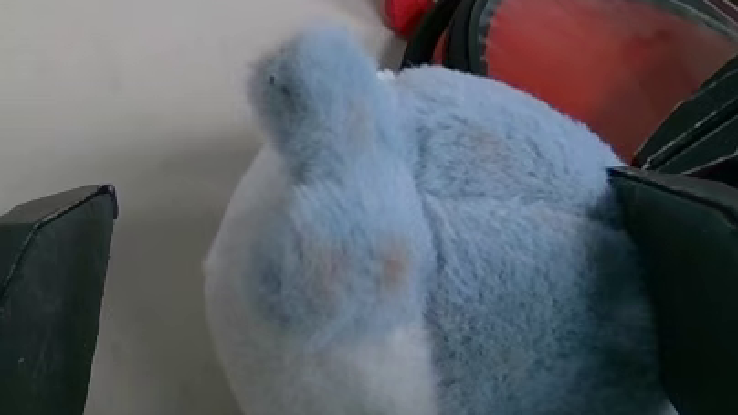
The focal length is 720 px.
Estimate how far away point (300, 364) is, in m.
0.086
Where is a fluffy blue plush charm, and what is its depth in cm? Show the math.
Pixel: (432, 329)
Opposite edges: (216, 340), (627, 237)
Size in the image = √((627 - 216)² + (340 - 237)²) = 424 px
Physical size ≈ 5.6 cm
Depth = focal length × physical size / size in the image = 720 × 5.6 / 424 = 9.5 cm
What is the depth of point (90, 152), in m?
0.149
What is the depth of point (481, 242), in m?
0.090
